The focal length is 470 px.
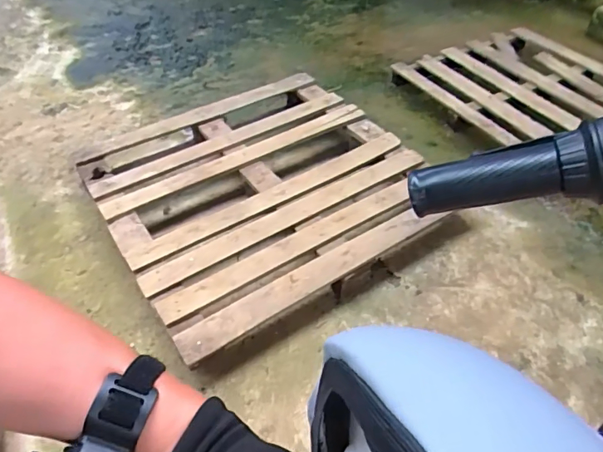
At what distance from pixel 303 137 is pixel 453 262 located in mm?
745

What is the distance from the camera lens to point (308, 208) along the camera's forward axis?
60.09 inches

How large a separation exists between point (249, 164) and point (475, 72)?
1.240 metres

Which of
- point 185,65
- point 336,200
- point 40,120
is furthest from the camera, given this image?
point 185,65

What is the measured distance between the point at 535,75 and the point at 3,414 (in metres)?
2.411

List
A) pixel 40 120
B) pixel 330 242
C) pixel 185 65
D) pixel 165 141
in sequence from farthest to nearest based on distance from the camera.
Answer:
pixel 185 65 → pixel 40 120 → pixel 165 141 → pixel 330 242

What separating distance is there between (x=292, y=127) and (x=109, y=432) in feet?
5.392

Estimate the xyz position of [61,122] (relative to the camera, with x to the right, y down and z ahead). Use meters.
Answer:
(-1.172, -0.504, 2.279)

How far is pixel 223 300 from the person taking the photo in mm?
1384

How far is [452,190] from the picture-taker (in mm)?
332

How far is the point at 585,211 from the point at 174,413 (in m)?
1.703

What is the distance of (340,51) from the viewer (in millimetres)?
2510

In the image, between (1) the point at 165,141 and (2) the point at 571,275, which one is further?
(1) the point at 165,141

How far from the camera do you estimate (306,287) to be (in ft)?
4.254

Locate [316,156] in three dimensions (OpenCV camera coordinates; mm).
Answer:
(62, -296, 1995)

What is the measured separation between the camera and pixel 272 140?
5.884 feet

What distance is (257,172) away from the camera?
5.501ft

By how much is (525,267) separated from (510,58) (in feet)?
4.275

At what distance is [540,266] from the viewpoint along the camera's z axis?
145.9cm

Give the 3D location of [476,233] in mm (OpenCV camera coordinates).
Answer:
(587, 27, 1571)

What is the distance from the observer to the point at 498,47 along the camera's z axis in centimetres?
235.0

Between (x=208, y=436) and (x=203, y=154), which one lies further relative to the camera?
(x=203, y=154)

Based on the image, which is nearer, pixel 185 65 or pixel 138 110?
pixel 138 110
